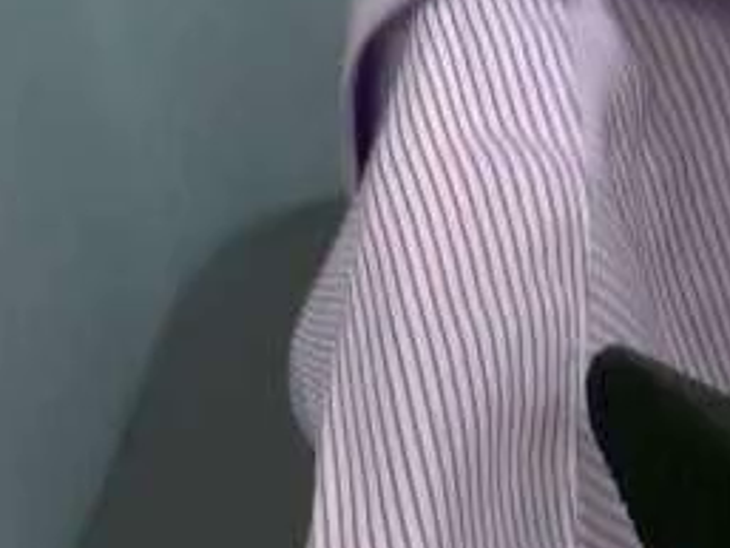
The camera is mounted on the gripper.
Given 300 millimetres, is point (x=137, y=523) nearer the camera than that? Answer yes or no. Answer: No
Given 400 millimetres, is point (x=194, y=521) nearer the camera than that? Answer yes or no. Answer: No
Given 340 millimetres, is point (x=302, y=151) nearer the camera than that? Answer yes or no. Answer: No
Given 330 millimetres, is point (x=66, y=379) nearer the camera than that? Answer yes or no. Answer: No
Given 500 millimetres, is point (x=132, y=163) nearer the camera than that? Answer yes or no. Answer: No
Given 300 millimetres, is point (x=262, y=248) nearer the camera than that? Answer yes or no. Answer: No
